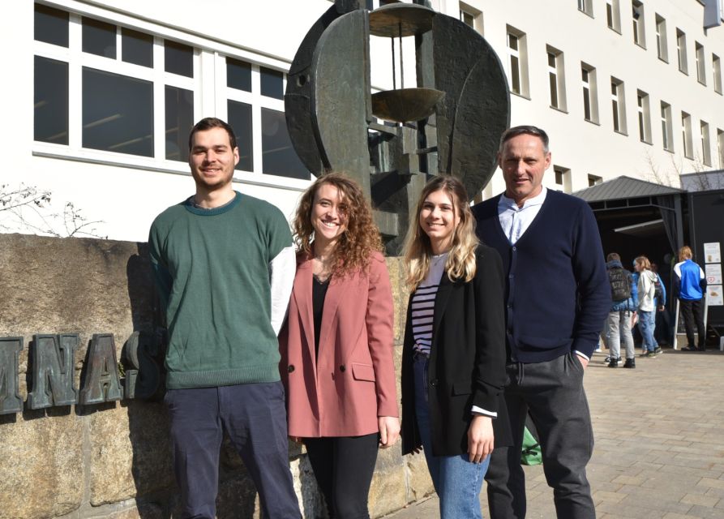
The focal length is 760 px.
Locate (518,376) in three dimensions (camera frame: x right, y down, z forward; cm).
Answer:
(59, 44, 287)

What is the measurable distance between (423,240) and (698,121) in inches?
1206

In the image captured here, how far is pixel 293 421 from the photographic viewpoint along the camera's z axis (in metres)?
2.77

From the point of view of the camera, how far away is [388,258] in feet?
14.1

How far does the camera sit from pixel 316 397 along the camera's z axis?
2756mm

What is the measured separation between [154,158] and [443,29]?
21.7 feet

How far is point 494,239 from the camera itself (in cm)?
299

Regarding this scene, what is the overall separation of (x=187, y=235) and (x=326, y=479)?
1018 millimetres

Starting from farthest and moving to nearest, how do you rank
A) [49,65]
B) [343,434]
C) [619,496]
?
[49,65]
[619,496]
[343,434]

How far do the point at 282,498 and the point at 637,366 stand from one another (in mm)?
9485

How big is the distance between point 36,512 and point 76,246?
3.25 feet

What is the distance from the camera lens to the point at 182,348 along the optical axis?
2674mm

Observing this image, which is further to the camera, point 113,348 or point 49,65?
point 49,65

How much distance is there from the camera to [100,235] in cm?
1012

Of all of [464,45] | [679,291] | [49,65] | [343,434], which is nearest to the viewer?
[343,434]

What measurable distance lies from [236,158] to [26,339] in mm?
1015

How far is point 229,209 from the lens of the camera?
9.23ft

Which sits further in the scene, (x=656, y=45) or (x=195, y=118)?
(x=656, y=45)

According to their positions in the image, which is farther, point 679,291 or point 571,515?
point 679,291

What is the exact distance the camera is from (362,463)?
2.71m

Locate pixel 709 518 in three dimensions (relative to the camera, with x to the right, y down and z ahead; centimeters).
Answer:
(179, 133, 391)

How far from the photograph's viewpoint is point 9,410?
8.61 feet

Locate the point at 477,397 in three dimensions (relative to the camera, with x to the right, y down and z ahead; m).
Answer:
(0.39, 0.47, 2.58)
